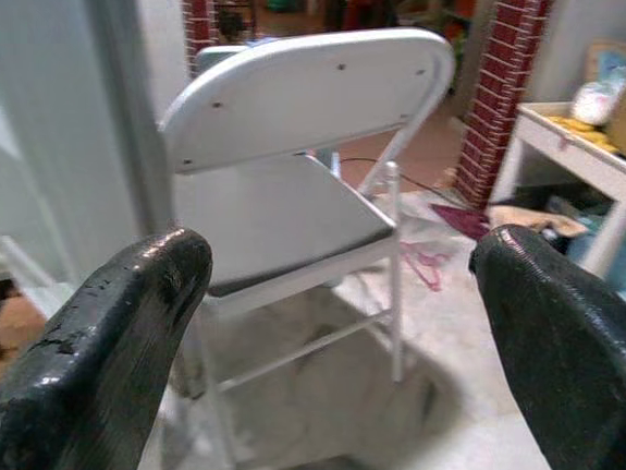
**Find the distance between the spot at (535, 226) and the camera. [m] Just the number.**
1.309

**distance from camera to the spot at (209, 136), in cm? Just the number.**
50.0

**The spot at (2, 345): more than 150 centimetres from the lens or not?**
no

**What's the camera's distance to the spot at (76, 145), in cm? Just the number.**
43.6

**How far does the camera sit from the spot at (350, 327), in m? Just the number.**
0.870

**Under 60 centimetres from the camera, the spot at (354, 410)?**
no

